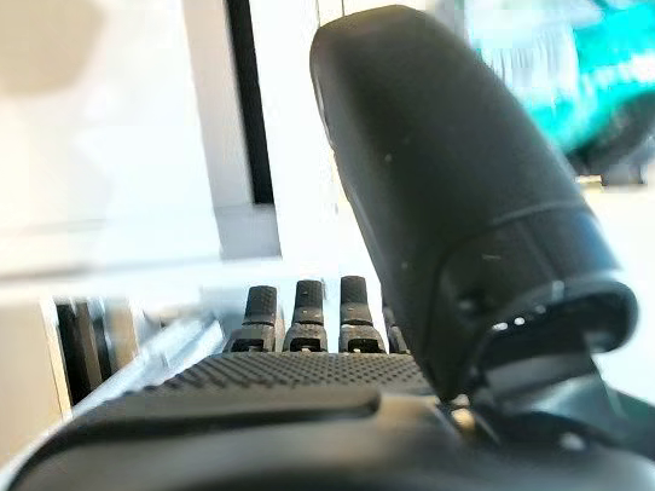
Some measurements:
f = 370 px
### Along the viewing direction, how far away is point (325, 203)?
0.347 m

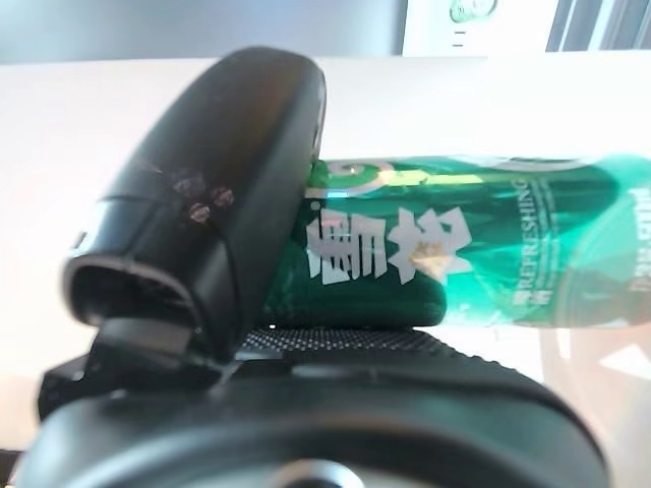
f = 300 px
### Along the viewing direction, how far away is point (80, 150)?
0.273 m

